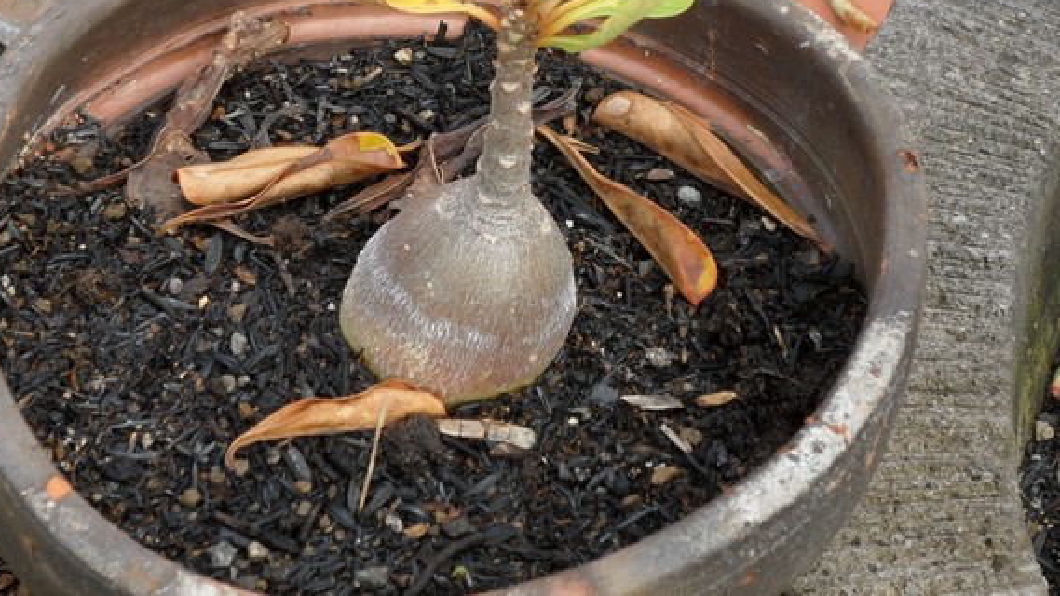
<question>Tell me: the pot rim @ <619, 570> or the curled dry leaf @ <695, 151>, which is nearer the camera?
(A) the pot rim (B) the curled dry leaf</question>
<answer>A</answer>
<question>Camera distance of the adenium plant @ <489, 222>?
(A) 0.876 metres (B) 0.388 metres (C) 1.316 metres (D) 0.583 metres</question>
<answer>A</answer>
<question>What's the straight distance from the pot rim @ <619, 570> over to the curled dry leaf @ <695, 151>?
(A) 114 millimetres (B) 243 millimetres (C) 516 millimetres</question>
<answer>B</answer>
